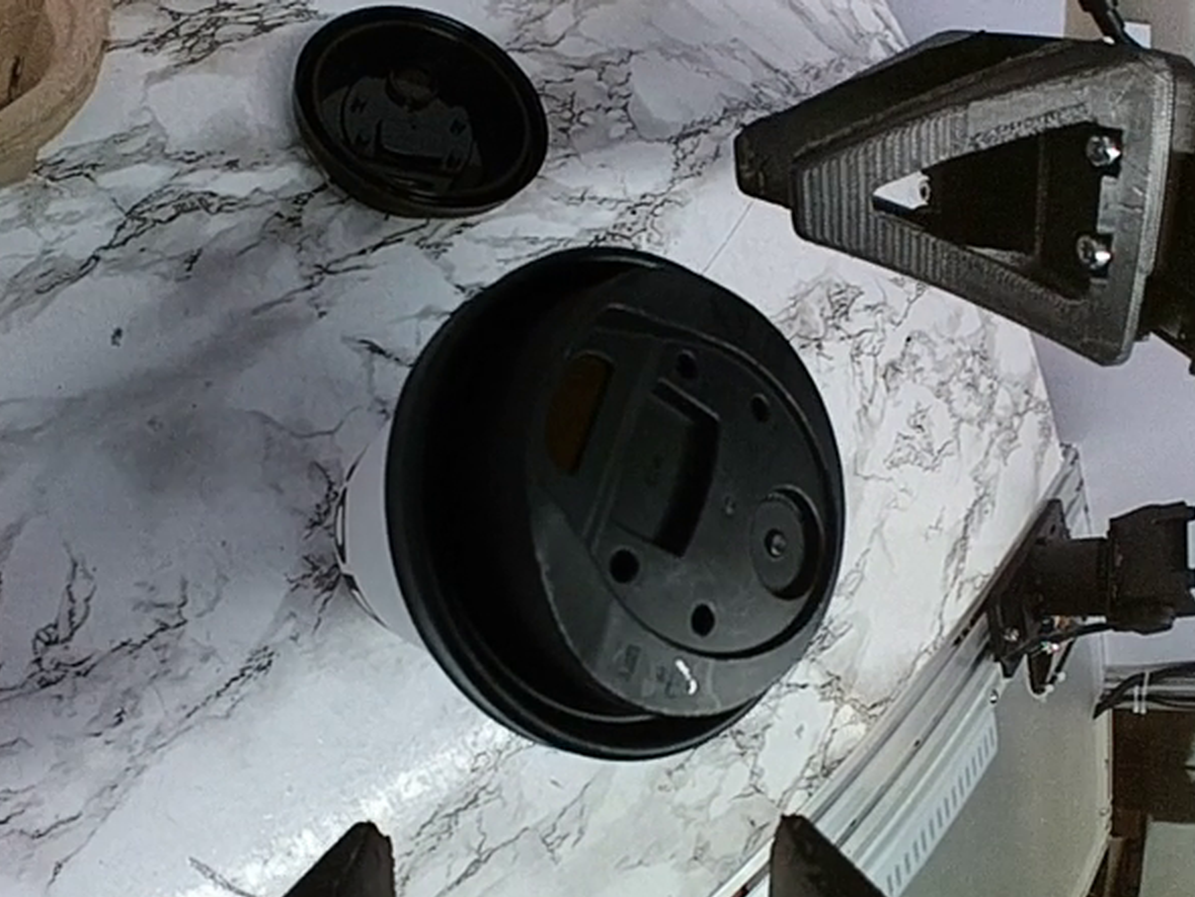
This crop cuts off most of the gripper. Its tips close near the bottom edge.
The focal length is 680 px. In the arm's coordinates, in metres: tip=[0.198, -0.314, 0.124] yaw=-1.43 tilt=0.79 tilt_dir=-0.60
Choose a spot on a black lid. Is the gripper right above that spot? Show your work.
Black lid: at (420, 116)
Where the gripper would land: (364, 723)
Gap right in the picture ≈ 0.010 m
Gap up in the picture ≈ 0.205 m
Picture right, in the arm's axes = (cos(yaw), sin(yaw)) = (cos(-1.43), sin(-1.43)) = (0.140, -0.990)
Picture up, in the arm's axes = (-sin(yaw), cos(yaw)) = (0.990, 0.140)
Move = gap right * picture right + gap up * picture up = 0.010 * (0.140, -0.990) + 0.205 * (0.990, 0.140) = (0.204, 0.019) m
Goal = tip + move = (0.198, -0.314) + (0.204, 0.019) = (0.402, -0.295) m
Length of the move = sqrt(0.204^2 + 0.019^2) = 0.205 m
Lined up (within 0.02 m)? 0.205 >= 0.02, so no
